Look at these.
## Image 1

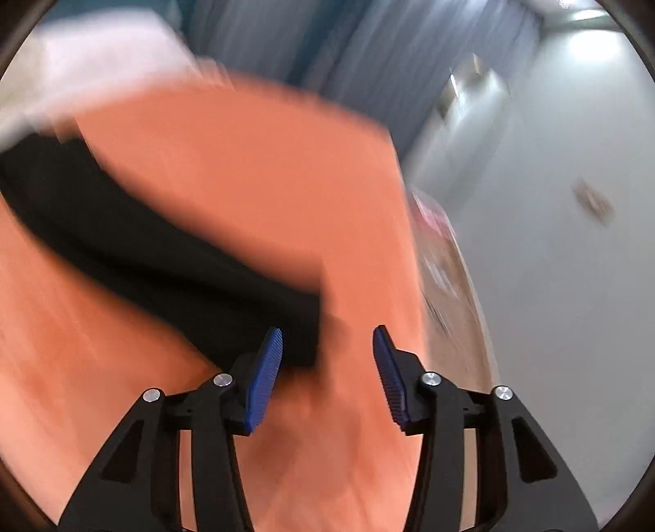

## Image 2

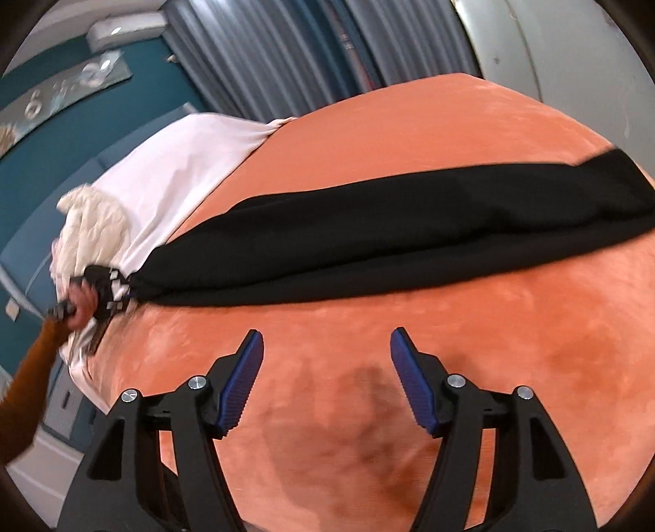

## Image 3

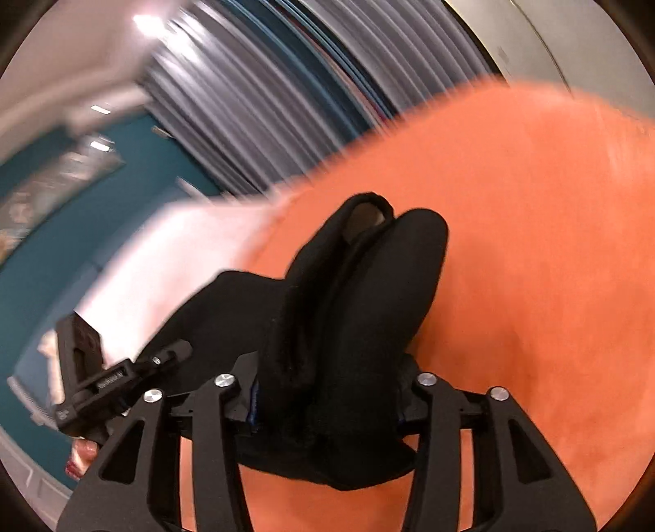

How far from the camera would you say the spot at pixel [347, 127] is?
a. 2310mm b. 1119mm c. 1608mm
c. 1608mm
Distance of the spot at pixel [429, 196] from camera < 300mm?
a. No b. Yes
a. No
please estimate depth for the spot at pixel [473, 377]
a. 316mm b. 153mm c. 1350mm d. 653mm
b. 153mm
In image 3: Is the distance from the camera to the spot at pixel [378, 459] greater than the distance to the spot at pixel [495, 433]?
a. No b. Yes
b. Yes
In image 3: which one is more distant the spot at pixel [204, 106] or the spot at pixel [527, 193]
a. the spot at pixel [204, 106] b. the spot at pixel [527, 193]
a. the spot at pixel [204, 106]
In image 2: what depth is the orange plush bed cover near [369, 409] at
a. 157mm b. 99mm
a. 157mm
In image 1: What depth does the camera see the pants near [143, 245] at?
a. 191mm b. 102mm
a. 191mm
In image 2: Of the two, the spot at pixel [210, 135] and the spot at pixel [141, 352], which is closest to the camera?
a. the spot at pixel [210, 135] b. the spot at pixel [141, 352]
b. the spot at pixel [141, 352]
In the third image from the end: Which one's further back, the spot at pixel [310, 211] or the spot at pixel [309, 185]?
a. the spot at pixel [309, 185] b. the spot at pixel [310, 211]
a. the spot at pixel [309, 185]
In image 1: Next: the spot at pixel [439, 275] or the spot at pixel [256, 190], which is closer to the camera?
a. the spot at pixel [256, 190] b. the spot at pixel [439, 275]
a. the spot at pixel [256, 190]
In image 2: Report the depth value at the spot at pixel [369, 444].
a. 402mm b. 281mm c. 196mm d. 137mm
d. 137mm
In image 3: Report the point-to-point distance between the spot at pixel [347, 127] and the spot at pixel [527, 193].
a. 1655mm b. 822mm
a. 1655mm
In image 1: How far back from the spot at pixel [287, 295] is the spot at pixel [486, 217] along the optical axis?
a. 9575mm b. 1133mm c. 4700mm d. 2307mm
b. 1133mm
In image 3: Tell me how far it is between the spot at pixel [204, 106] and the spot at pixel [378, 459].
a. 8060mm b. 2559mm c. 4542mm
b. 2559mm
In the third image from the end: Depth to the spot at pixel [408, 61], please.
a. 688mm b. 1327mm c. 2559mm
b. 1327mm
